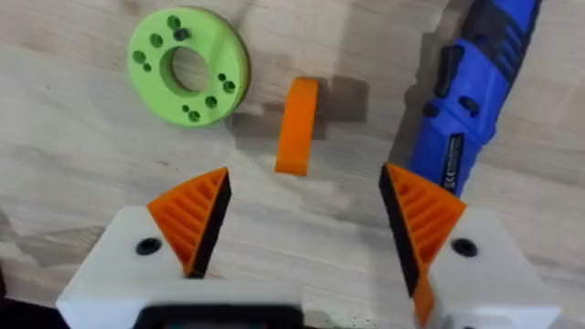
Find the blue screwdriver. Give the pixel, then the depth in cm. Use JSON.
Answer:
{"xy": [466, 100], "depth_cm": 22.4}

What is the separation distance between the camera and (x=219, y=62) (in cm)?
24.5

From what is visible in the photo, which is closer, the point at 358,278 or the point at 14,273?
the point at 358,278

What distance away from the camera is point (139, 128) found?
11.59 inches

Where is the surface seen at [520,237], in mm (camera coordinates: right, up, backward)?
(211, -73, -315)

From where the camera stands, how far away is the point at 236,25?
0.828ft

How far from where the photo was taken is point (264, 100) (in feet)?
0.903

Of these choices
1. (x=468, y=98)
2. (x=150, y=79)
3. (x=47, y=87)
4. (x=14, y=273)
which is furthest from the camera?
(x=14, y=273)

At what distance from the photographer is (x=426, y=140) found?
245 mm

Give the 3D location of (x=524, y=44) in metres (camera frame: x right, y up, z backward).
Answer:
(0.146, 0.074, -0.213)

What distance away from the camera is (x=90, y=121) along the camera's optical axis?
295mm

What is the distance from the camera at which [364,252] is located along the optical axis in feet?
1.101

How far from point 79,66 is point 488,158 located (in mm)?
349

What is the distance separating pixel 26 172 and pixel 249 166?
0.219m

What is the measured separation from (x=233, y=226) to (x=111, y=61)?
0.181m

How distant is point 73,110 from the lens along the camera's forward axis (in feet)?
0.955

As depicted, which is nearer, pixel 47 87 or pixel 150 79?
pixel 150 79

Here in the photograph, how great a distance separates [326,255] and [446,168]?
155 millimetres

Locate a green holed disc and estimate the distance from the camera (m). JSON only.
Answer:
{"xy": [186, 66], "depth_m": 0.267}
